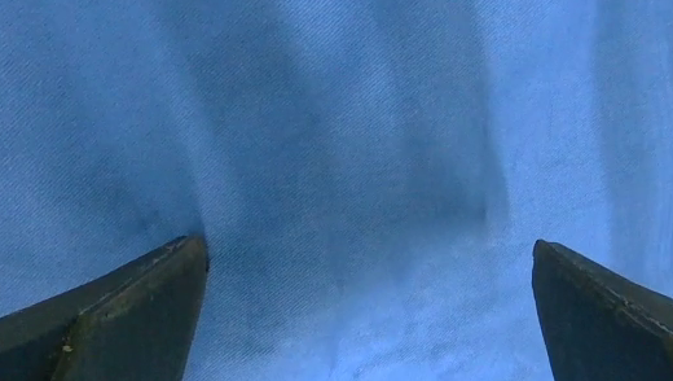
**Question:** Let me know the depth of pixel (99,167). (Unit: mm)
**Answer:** 140

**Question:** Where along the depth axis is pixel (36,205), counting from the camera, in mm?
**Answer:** 142

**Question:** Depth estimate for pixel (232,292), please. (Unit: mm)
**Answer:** 159

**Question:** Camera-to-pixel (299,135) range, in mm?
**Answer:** 144

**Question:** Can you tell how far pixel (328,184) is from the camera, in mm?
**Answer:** 150

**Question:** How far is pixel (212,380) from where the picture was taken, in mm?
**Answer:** 170

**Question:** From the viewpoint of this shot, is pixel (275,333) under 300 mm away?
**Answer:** yes

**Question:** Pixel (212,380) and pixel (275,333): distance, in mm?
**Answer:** 24

